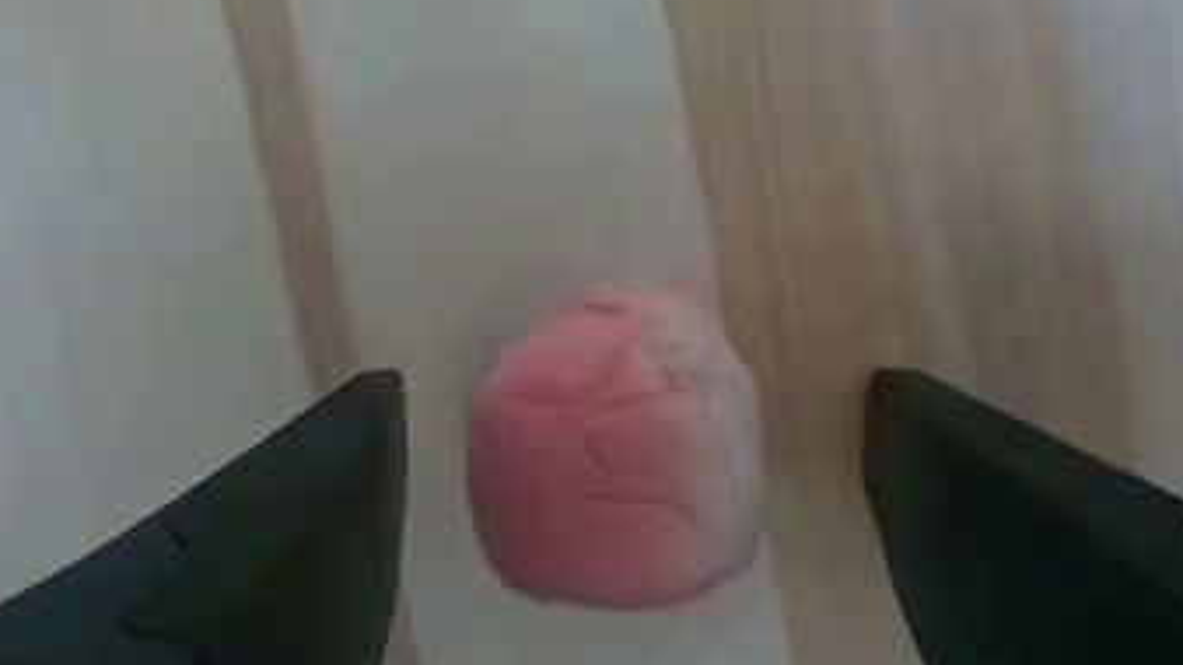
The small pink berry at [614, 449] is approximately 2.6 cm in width.
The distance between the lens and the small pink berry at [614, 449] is 9.7 cm.
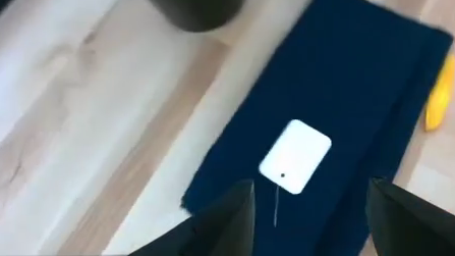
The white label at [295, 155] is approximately 3.5 cm in width.
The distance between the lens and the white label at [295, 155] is 24.3 cm.
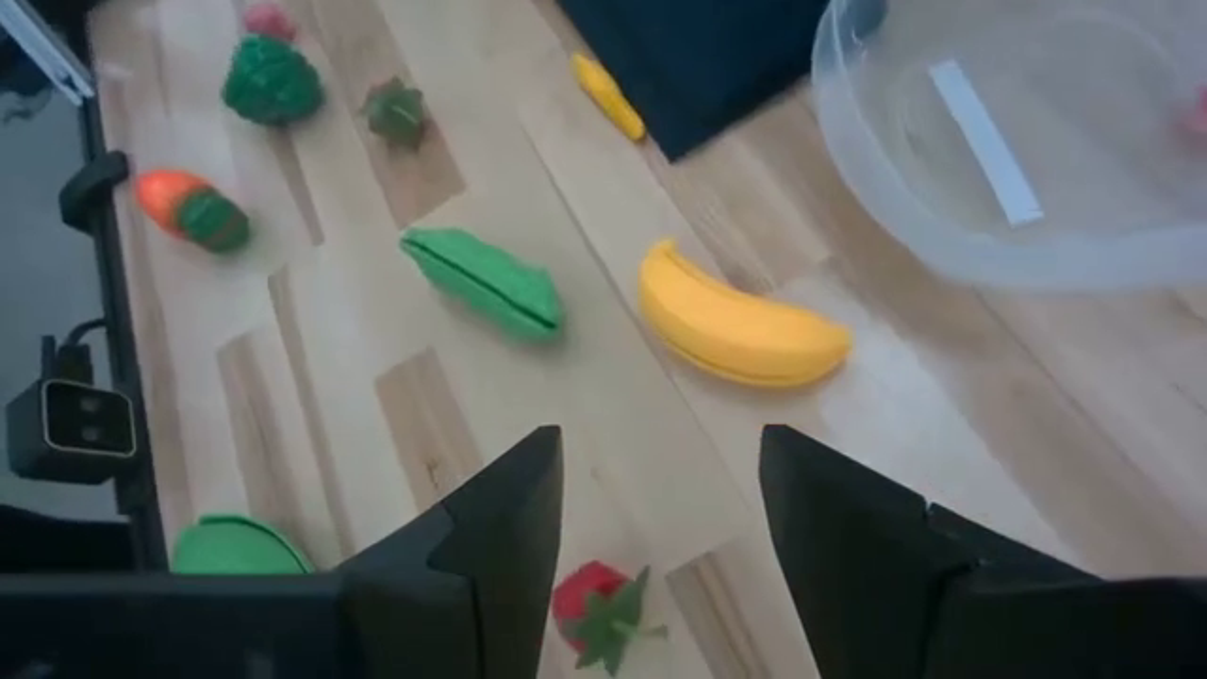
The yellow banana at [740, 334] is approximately 3.5 cm in width.
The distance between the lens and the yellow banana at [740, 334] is 23.9 cm.
